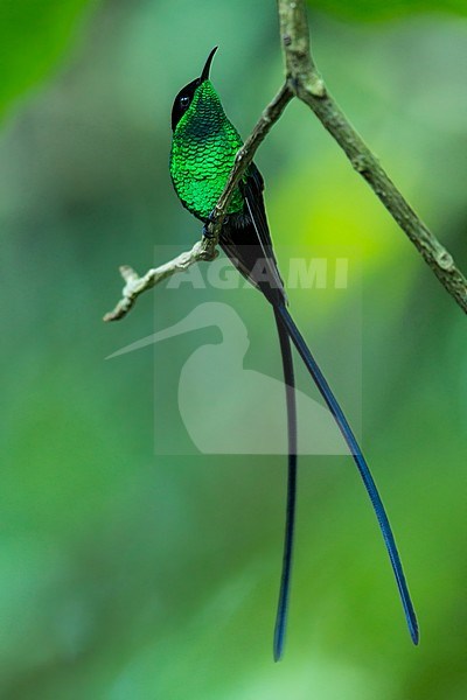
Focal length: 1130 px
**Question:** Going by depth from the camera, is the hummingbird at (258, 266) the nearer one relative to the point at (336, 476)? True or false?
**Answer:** True.

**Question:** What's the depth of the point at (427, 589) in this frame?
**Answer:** 48.3 cm.

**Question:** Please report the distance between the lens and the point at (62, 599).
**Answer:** 49.7 cm.

